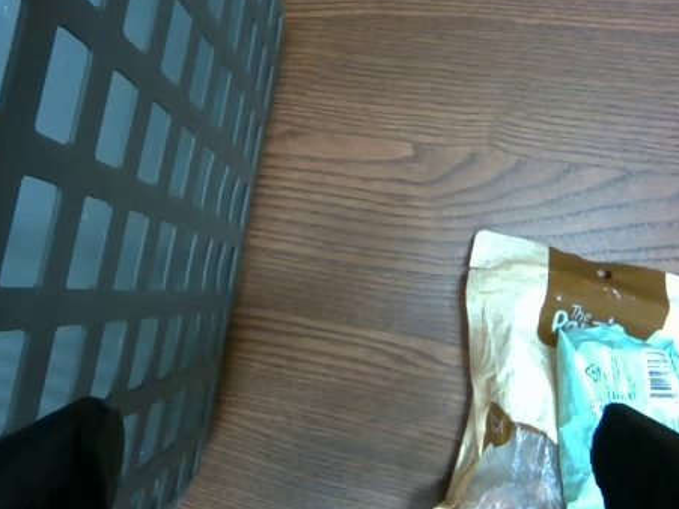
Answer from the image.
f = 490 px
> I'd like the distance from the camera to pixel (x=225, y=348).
Approximately 315 mm.
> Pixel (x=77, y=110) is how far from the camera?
Approximately 121 mm.
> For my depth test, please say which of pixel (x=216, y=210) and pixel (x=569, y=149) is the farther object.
Pixel (x=569, y=149).
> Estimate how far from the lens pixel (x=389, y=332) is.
Approximately 308 mm.
